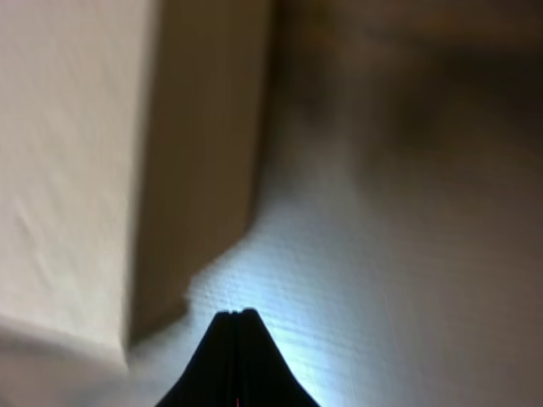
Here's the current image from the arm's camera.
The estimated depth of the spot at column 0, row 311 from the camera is 9.0 cm.
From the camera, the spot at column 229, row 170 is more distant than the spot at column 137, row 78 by 7.0 cm.
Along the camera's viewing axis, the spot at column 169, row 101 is 8.5 cm out.
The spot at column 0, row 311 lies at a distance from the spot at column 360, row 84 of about 15.7 cm.
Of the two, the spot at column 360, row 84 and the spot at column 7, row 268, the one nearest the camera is the spot at column 7, row 268.
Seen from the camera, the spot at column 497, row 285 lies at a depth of 16.4 cm.
